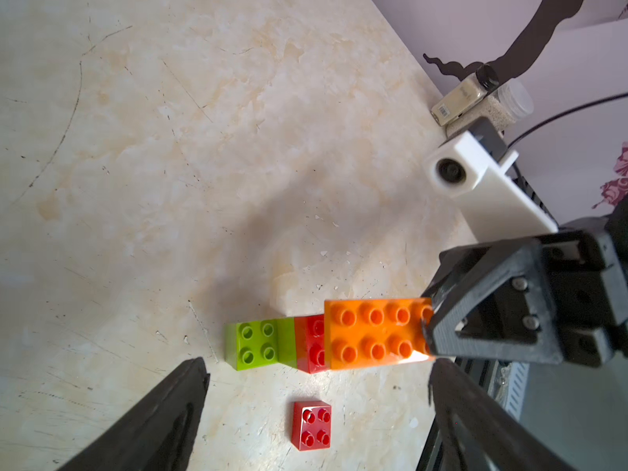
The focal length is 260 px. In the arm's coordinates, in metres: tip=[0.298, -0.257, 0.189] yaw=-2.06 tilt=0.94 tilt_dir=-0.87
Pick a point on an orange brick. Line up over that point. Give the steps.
Orange brick: at (374, 334)
Where the gripper would land: (240, 355)
Offset right in the picture ~ 0.046 m
Offset up in the picture ~ 0.012 m
Picture right, in the arm's axes = (cos(yaw), sin(yaw)) = (cos(-2.06), sin(-2.06)) = (-0.470, -0.883)
Picture up, in the arm's axes = (-sin(yaw), cos(yaw)) = (0.883, -0.470)
Move = offset right * picture right + offset up * picture up = 0.046 * (-0.470, -0.883) + 0.012 * (0.883, -0.470) = (-0.011, -0.046) m
Target = tip + move = (0.298, -0.257) + (-0.011, -0.046) = (0.287, -0.303) m
Length of the move = sqrt((-0.011)**2 + (-0.046)**2) = 0.047 m
Lined up before moving (within 0.02 m)? 0.047 >= 0.02, so no
